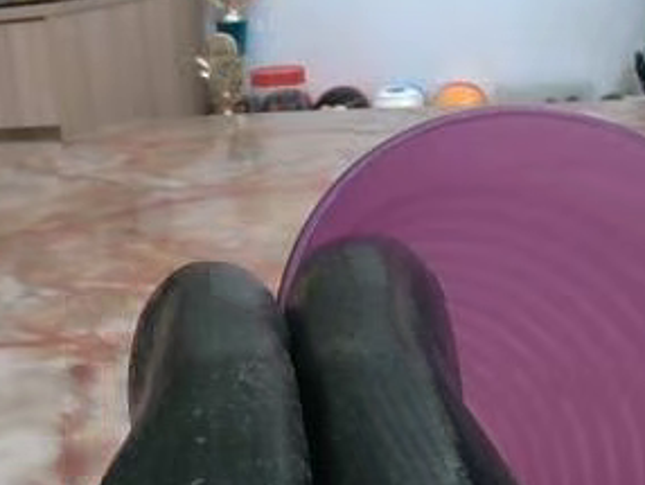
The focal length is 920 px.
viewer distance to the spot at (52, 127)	1.24 m
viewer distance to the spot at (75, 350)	0.49 m
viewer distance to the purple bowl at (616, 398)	0.14 m
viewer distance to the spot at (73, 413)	0.42 m
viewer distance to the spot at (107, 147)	1.01 m
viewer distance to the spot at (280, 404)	0.07 m
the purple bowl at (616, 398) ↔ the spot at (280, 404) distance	0.09 m
